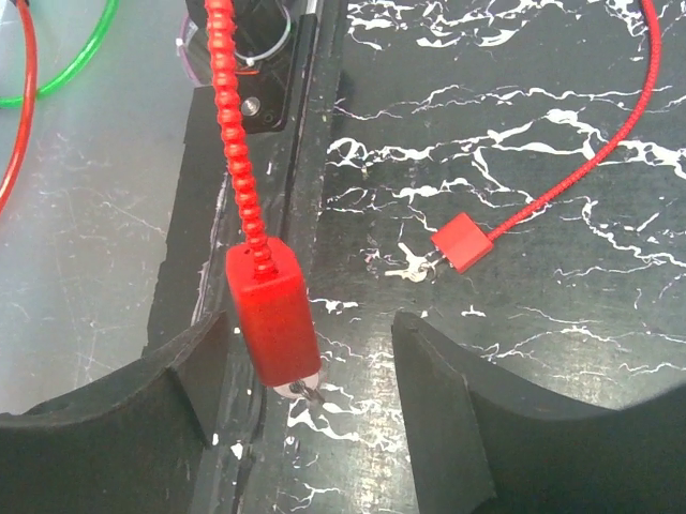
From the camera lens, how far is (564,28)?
369 millimetres

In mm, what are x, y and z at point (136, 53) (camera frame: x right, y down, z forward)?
(-240, -237, 525)

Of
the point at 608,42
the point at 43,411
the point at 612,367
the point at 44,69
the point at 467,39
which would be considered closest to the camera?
the point at 43,411

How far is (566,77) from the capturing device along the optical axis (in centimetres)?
35.9

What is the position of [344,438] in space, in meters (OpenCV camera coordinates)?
(0.001, 0.135, 0.345)

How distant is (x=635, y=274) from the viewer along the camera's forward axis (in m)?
0.313

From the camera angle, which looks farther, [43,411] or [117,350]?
[117,350]

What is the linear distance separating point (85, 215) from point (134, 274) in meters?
0.106

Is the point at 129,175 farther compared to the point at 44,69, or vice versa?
the point at 44,69

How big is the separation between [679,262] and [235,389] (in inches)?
13.13

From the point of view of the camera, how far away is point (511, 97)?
0.369m

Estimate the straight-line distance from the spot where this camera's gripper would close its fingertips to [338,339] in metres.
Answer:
0.221

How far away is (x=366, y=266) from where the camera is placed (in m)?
0.373

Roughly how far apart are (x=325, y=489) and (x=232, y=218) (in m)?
0.243

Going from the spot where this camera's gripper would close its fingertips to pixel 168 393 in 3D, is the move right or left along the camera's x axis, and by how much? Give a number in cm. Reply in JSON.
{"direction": "left", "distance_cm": 2.3}

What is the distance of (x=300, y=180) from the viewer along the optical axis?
416 millimetres

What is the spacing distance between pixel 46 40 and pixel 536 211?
63.5 cm

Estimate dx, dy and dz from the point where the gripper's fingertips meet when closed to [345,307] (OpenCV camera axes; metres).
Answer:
(0.012, 0.020, 0.221)

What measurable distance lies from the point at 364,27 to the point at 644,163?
0.259m

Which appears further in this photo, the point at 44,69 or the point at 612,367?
the point at 44,69

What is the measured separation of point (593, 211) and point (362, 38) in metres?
0.251

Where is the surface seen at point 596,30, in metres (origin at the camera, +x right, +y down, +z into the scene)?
(0.191, -0.171, 0.361)

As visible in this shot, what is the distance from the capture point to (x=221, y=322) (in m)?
0.136

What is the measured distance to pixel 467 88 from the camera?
0.383 m

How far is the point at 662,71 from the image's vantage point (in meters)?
0.338

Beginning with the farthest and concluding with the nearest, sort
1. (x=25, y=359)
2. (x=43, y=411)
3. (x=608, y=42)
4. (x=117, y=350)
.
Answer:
(x=25, y=359), (x=117, y=350), (x=608, y=42), (x=43, y=411)

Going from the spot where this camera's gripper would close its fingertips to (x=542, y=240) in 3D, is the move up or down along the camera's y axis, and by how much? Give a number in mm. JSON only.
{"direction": "up", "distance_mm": 32}
